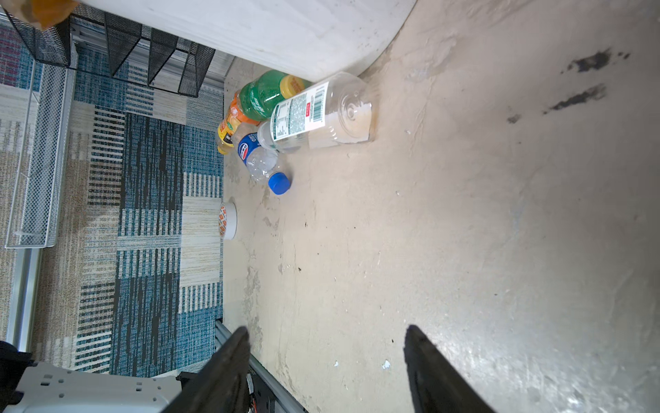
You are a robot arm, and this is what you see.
Prompt: how far away is the surface at (409, 341) from the camera in this shot
Report lengths in cm. Digits only.
Response: 8.5

Prompt: For the surface at (140, 166) and the surface at (466, 108), whose distance to the camera is larger?
Response: surface at (140, 166)

Prompt: What distance is the surface at (68, 388) from the camera at (cm)? Digits only.
Response: 29.7

